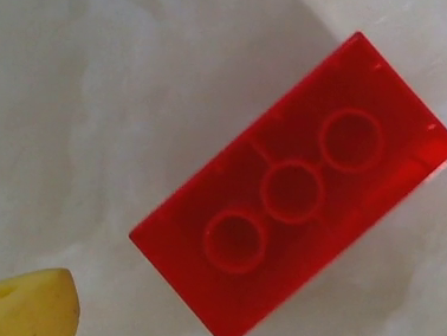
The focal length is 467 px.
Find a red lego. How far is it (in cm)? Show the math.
Location: (294, 188)
Opposite edges: (178, 293), (410, 90)
Size in the image = √((410 − 178)² + (293 − 90)²) = 308 px
Real size ≈ 6.3 cm
Depth = focal length × real size / size in the image = 467 × 6.3 / 308 = 9.6 cm
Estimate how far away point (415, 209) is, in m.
0.12
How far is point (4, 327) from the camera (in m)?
0.07
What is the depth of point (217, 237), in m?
0.10
